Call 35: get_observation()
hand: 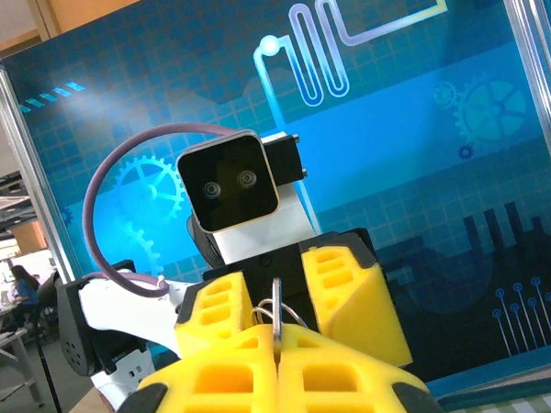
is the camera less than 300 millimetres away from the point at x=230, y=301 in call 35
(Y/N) Y
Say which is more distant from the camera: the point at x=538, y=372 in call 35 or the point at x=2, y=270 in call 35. Farther: the point at x=2, y=270 in call 35
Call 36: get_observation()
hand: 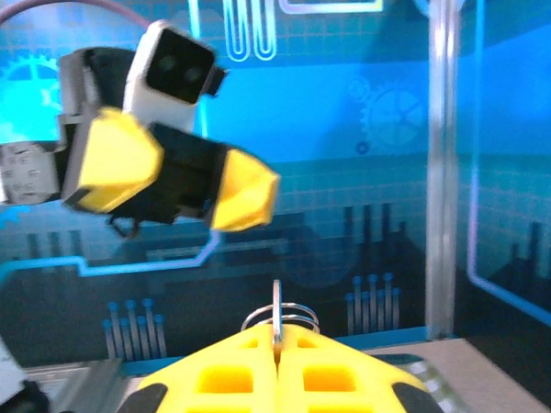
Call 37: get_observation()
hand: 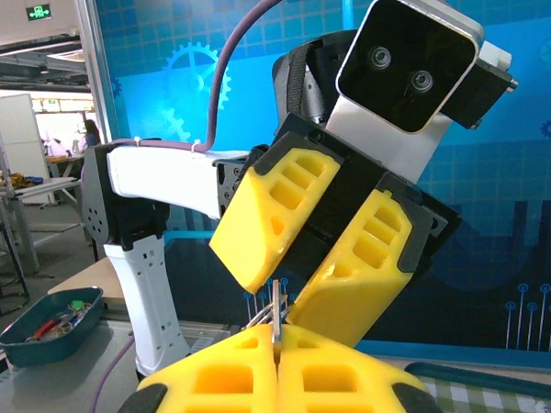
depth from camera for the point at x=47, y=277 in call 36 Roughly 738 millimetres from the viewpoint.
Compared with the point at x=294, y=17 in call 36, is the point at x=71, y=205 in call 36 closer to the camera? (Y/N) Y
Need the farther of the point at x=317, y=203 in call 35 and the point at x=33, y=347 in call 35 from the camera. The point at x=33, y=347 in call 35.
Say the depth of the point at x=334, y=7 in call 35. About 711 millimetres from the camera.
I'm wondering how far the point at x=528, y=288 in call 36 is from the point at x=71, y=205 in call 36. The distance is about 690 millimetres.
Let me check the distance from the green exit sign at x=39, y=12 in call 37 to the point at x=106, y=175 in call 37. roughly 4706 millimetres
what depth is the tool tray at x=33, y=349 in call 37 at It's roughly 734 millimetres from the lens.
